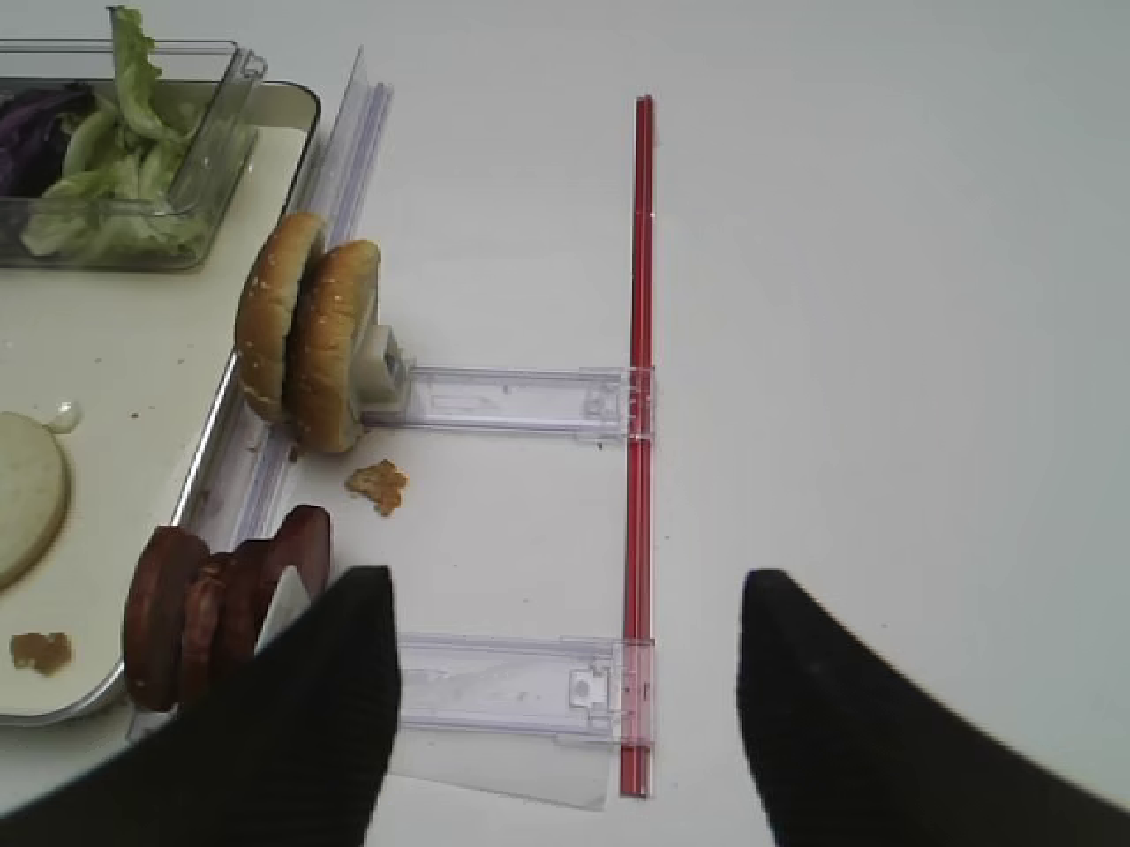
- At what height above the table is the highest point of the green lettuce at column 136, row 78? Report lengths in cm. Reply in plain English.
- The top of the green lettuce at column 136, row 78 is 8.2 centimetres above the table.
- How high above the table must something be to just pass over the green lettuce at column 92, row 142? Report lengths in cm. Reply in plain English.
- Measured up from the table, the highest point of the green lettuce at column 92, row 142 is at 4.5 centimetres.
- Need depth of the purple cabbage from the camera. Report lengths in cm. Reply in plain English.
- The distance between the camera and the purple cabbage comes out to 46.2 centimetres.
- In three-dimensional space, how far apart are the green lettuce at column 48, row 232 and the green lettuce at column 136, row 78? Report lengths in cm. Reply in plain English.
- The 3D distance between the green lettuce at column 48, row 232 and the green lettuce at column 136, row 78 comes to 9.1 centimetres.
